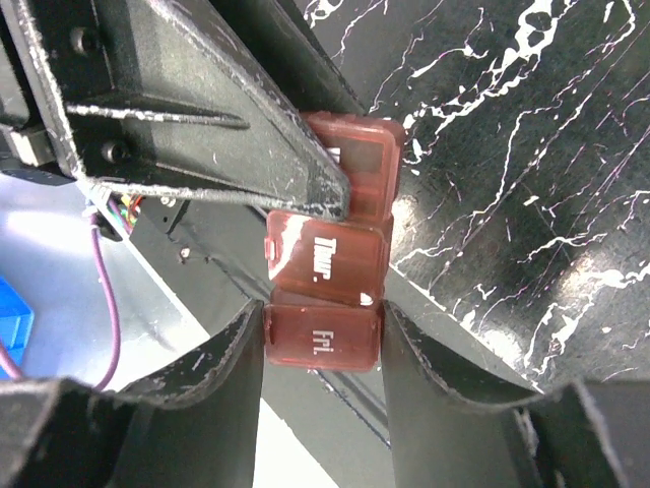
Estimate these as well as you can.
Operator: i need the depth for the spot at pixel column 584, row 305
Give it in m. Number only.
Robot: 0.233
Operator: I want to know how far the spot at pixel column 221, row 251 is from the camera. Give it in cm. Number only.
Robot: 36.3
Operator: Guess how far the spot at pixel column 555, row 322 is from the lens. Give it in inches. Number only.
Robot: 9.5
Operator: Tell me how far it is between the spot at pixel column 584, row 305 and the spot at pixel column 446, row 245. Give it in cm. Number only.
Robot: 8.8
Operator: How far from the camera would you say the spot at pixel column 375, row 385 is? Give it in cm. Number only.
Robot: 7.0
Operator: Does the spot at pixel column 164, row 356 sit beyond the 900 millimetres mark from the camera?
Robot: nope
